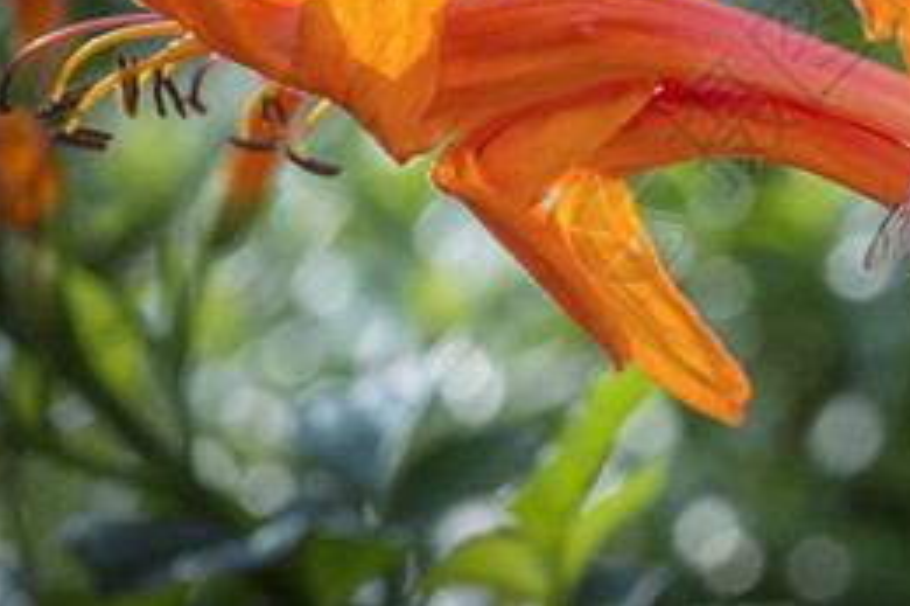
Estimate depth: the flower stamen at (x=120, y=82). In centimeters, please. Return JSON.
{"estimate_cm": 19.5}
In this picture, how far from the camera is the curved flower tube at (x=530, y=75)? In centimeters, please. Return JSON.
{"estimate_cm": 17.9}
